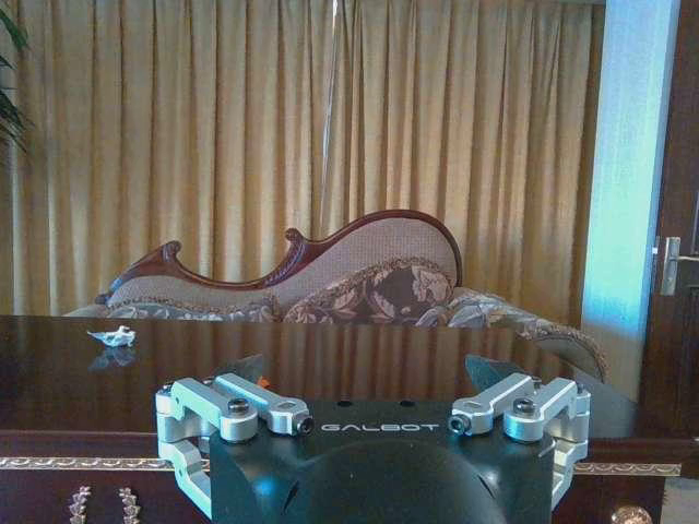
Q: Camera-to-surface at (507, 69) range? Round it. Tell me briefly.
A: About 2.5 m.
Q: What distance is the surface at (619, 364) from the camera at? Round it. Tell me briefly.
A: It's about 1.9 m away.
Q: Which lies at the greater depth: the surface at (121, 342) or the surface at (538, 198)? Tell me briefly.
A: The surface at (538, 198) is further.
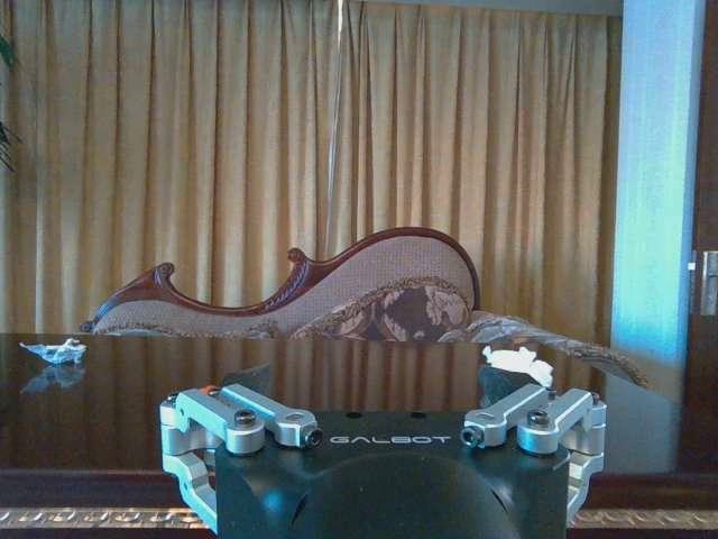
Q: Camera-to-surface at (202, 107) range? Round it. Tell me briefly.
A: About 2.4 m.
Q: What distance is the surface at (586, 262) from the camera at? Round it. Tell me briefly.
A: It's about 2.5 m away.
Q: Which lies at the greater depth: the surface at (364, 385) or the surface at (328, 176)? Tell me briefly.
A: The surface at (328, 176) is further.
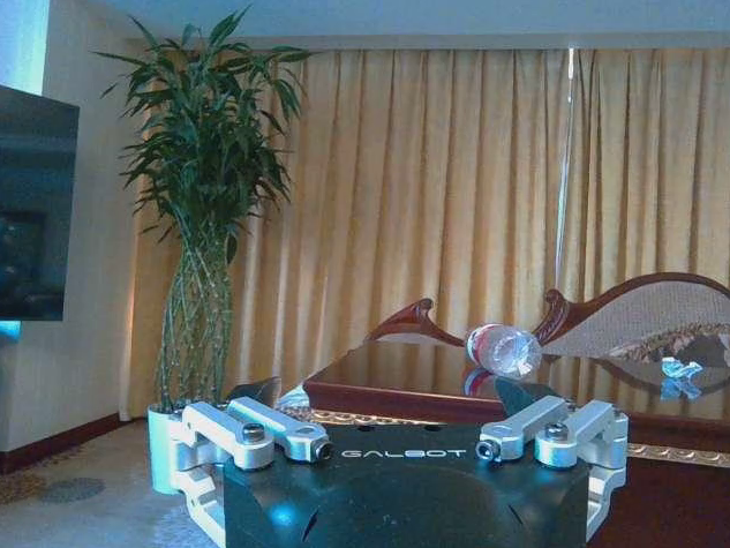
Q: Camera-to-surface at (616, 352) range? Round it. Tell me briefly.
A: About 1.7 m.
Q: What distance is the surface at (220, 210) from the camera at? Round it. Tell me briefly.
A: It's about 2.0 m away.
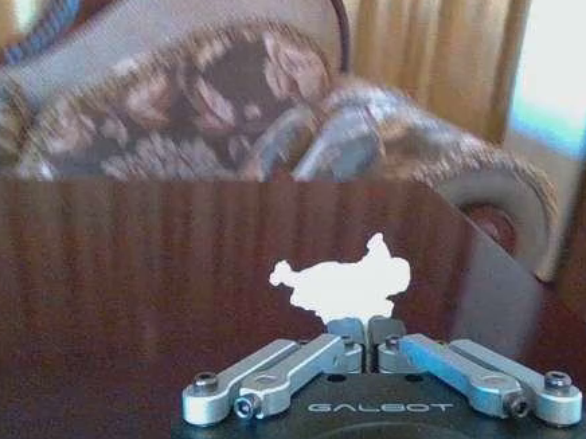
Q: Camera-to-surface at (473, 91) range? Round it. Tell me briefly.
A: About 2.3 m.
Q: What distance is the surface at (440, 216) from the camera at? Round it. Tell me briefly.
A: It's about 0.4 m away.
